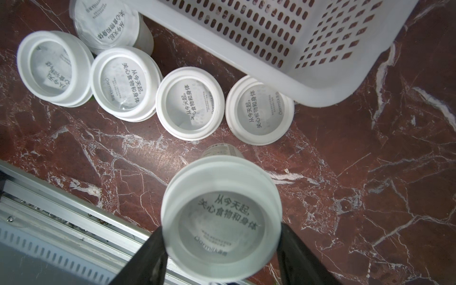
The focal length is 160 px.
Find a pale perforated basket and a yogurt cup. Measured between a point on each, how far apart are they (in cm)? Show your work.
Pale perforated basket: pixel (309, 46), depth ≈ 20.1 cm
Yogurt cup: pixel (222, 184), depth ≈ 7.7 cm
Difference in the image plane ≈ 16.8 cm
Depth difference = 20.1 - 7.7 = 12.4 cm
Straight-line distance = sqrt(difference in the image plane^2 + depth difference^2) = sqrt(16.8^2 + 12.4^2) = 20.9 cm
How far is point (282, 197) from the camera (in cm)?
26.1
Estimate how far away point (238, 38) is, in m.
0.220
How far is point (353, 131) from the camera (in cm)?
24.1
